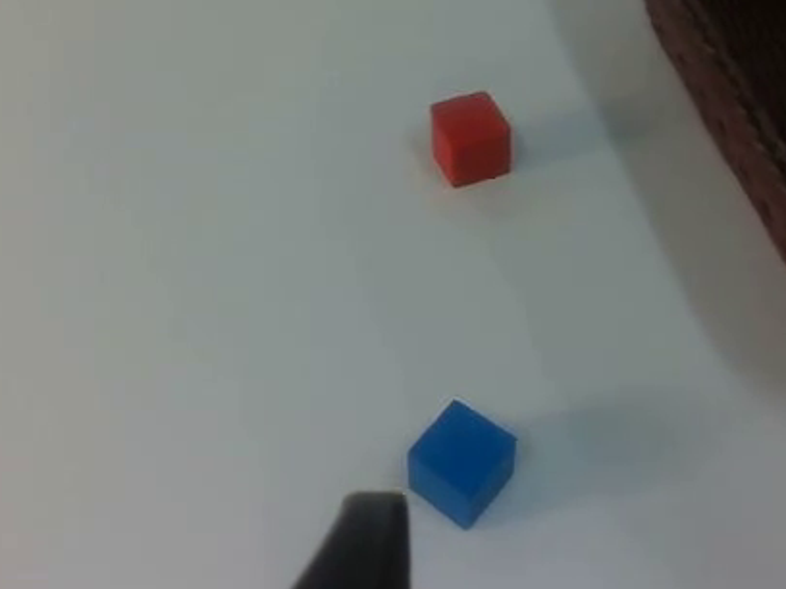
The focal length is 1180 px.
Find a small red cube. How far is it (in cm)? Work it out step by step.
Position in the image: (469, 137)
Edge pixels: (460, 95), (480, 181)
Apparent span = √((480 - 460)² + (181 - 95)²) = 88 px
Real span ≈ 4.0 cm
Distance = focal length · real span / apparent span = 1180 · 4.0 / 88 = 53.6 cm
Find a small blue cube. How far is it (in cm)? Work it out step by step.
Position in the image: (461, 460)
Edge pixels: (430, 503), (492, 420)
Apparent span = √((492 - 430)² + (503 - 420)²) = 104 px
Real span ≈ 3.8 cm
Distance = focal length · real span / apparent span = 1180 · 3.8 / 104 = 43.1 cm
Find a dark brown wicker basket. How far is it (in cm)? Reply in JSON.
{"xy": [742, 129], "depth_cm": 47.7}
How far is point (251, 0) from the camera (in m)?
0.637
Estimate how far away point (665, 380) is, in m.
0.472
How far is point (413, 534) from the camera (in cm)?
43.1
